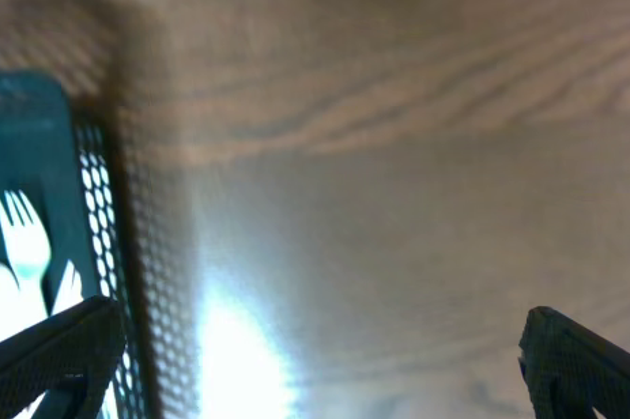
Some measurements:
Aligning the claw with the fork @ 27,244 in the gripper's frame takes 19 cm left and 8 cm down.
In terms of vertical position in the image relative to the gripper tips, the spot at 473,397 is further down.
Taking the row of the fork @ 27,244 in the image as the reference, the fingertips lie below it.
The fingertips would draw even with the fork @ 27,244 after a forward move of 16 cm.
